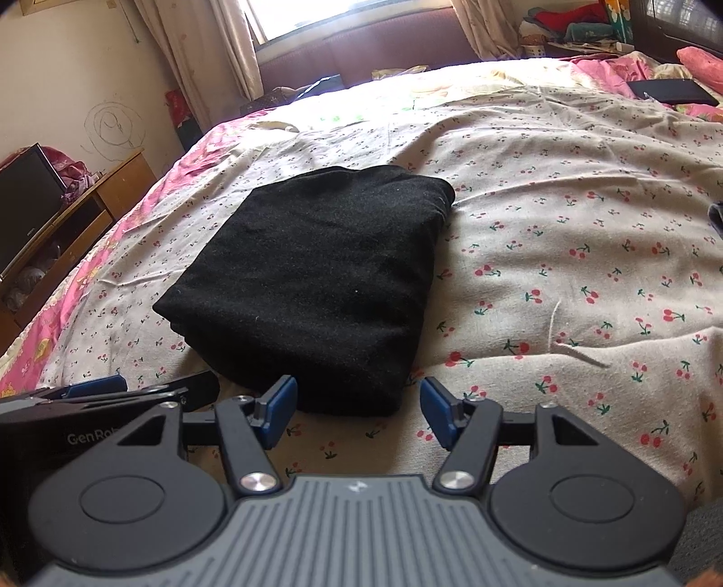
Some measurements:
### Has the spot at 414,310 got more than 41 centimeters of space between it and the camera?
Nope.

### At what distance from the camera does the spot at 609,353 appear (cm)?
15.0 centimeters.

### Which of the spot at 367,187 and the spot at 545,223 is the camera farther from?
The spot at 367,187.

